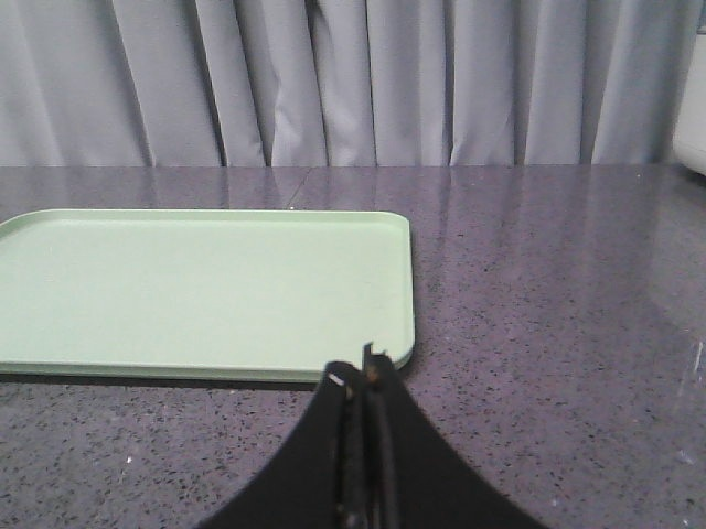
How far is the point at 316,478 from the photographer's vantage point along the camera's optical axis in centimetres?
7.1

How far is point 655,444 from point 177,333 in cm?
26.0

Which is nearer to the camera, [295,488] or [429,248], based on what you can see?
[295,488]

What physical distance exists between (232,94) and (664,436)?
0.65 m

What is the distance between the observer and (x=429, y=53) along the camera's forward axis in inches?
27.55

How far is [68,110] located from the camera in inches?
30.20

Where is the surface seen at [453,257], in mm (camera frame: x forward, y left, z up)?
(445, -86, -5)

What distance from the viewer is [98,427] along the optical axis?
10.24 inches

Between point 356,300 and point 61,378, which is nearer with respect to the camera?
point 61,378

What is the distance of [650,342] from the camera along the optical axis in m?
0.32

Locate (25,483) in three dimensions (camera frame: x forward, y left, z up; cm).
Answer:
(22.9, 13.5, -9.7)

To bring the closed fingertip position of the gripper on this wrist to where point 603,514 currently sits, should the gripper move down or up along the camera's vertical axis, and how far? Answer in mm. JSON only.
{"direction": "down", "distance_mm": 68}

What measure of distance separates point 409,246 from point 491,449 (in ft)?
0.73

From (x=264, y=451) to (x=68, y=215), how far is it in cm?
40.2

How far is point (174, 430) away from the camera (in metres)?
0.26

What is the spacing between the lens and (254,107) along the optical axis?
0.76 m

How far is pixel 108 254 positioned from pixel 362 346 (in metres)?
0.26

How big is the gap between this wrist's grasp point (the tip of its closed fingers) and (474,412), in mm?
164

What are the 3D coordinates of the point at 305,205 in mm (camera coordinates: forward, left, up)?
(591, 48, 50)

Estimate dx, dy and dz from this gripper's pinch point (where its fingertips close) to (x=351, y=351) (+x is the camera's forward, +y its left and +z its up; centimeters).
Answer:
(19.6, 0.2, -2.5)

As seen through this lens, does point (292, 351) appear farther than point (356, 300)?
No

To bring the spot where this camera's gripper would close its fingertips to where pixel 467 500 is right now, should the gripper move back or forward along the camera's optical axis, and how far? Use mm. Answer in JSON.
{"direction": "back", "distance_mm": 51}

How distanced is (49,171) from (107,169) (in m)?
0.08

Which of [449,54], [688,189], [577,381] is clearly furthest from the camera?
[449,54]

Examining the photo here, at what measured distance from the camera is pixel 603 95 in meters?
0.70

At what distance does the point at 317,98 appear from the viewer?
0.75m

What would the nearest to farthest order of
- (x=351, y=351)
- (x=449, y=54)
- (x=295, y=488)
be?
(x=295, y=488) < (x=351, y=351) < (x=449, y=54)
